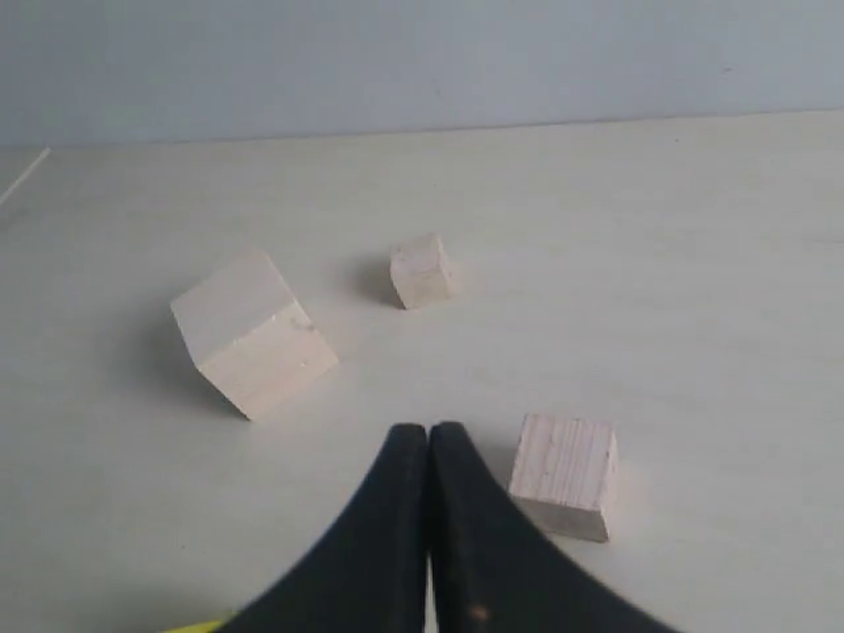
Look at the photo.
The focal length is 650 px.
Input: To grasp the smallest cube at (420,271), what opening width is needed? Use mm. Leave out the unit.
Output: 45
Input: What's the range from the camera to the smallest cube at (420,271)? Use mm. Leave out the unit.
Output: 489
